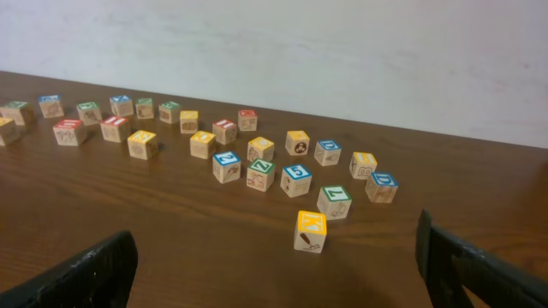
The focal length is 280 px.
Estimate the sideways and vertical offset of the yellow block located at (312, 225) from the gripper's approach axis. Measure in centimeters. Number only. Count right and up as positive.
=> [4.2, -11.8]
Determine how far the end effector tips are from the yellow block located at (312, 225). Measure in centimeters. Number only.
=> 20.3
